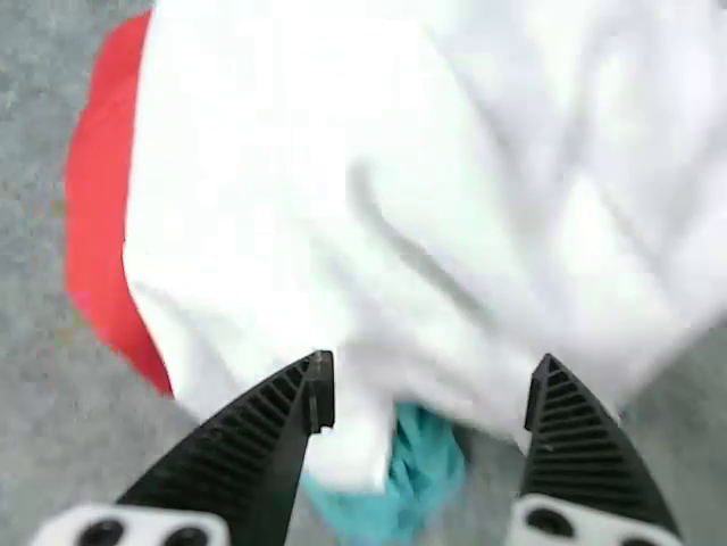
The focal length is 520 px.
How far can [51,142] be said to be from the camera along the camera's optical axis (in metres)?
0.205

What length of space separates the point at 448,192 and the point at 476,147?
0.061 ft

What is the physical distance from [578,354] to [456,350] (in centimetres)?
4.3

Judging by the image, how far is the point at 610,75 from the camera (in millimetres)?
184

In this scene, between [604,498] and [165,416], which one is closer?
[604,498]

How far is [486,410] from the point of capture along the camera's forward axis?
0.185 metres

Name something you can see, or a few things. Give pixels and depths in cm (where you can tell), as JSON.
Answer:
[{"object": "white shirt", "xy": [432, 193], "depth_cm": 18.1}, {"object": "red shirt", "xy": [97, 217]}, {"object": "teal shirt", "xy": [415, 479], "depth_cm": 17.0}]

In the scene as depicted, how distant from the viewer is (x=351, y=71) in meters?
0.184

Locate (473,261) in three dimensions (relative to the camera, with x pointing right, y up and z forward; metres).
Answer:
(0.043, 0.003, 0.181)

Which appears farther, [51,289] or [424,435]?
[51,289]

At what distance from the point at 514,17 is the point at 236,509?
7.17 inches

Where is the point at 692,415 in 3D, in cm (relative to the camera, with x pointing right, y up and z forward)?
(12.3, -5.3, 18.7)

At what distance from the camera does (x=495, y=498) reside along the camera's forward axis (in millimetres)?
191

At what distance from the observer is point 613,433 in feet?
0.308

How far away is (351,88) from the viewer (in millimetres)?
184

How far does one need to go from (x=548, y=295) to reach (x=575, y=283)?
0.42 inches

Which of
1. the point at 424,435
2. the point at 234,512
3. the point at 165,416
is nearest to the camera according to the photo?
the point at 234,512

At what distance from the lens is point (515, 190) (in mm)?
183
